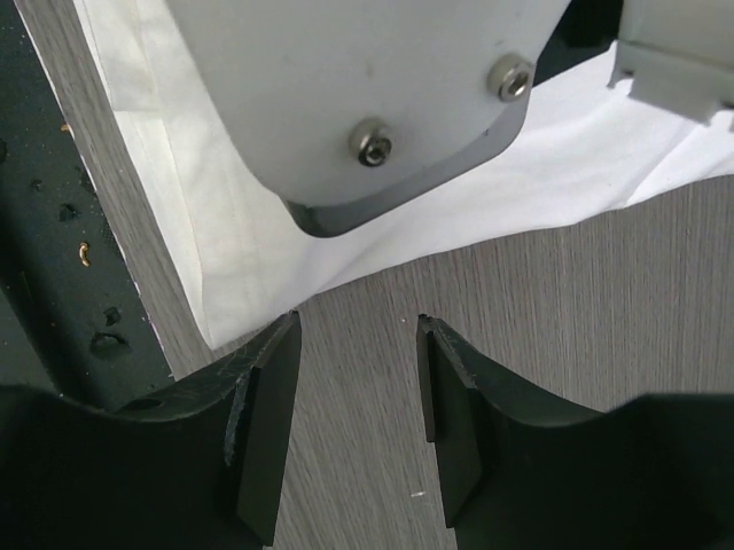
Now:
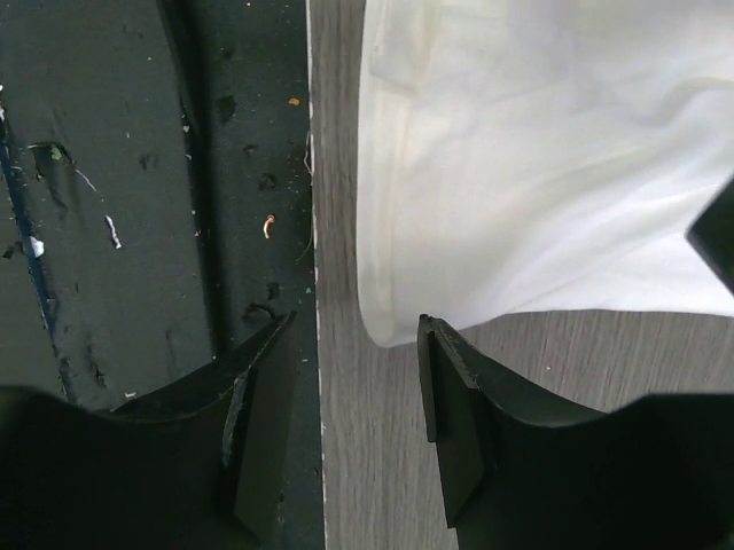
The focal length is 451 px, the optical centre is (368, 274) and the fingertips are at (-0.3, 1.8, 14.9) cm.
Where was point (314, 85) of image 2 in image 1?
[65, 106]
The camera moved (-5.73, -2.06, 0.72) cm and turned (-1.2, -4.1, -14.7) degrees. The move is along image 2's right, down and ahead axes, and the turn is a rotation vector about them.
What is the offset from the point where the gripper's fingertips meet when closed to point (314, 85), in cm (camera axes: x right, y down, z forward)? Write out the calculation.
Same point in image 1: (65, 106)
Lens distortion: small
Without the rotation = (65, 106) rotated by (1.2, 4.1, 14.7) degrees = (158, 37)
Shift in x = 158 − 314 = -156 px
Pixels from centre = 158 − 368 = -210 px
Depth = (focal length × move right − pixels from centre × move ahead) ÷ shift = (451 × (-5.73) − (-210) × 0.72) ÷ (-156) = (-2584.23 − (-151.2)) ÷ (-156) = -2433.03 ÷ (-156) = 15.6 cm
Right of the camera = (x − centre x) × depth ÷ focal length = (314 − 368) × 15.6 ÷ 451 = -1.9 cm
Down from the camera = (y − centre y) × depth ÷ focal length = (85 − 274) × 15.6 ÷ 451 = -6.5 cm
From the fingertips = (right, down, depth) − fingertips = (-1.9, -6.5, 15.6) − (-0.3, 1.8, 14.9) = (-1.6, -8.3, 0.7) cm
Between the fingers? no
